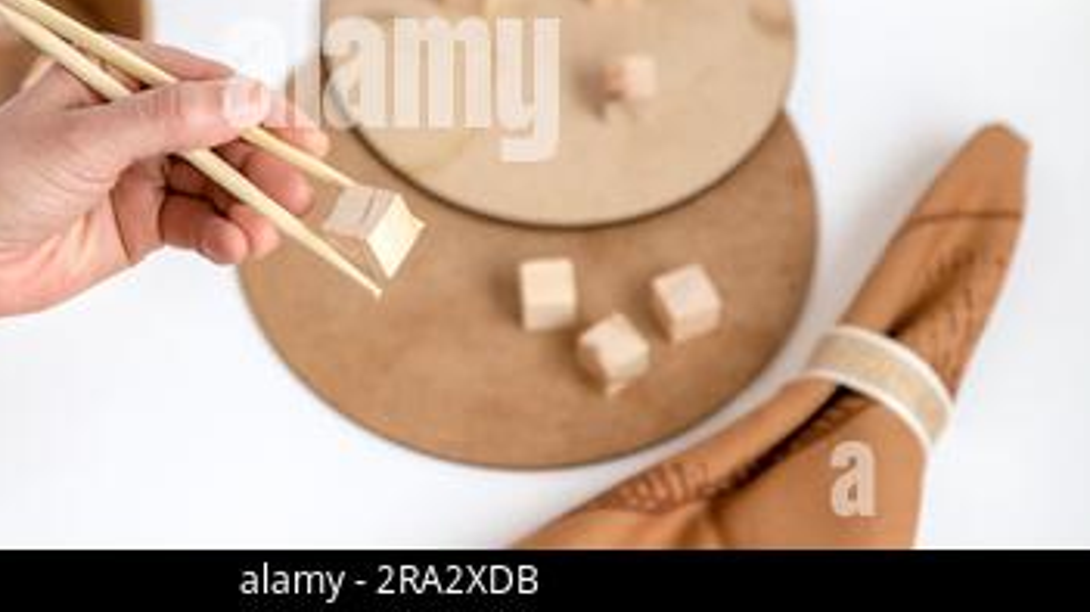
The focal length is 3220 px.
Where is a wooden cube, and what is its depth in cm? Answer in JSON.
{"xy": [374, 228], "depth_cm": 112.9}
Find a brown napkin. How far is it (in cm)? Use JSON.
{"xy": [827, 420], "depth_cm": 128.2}
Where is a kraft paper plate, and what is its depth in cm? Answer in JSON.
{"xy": [517, 374], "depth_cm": 131.6}
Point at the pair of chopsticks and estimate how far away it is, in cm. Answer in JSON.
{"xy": [110, 88], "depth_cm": 112.8}
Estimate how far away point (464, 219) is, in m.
1.34
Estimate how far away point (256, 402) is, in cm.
132.4
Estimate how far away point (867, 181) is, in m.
1.36
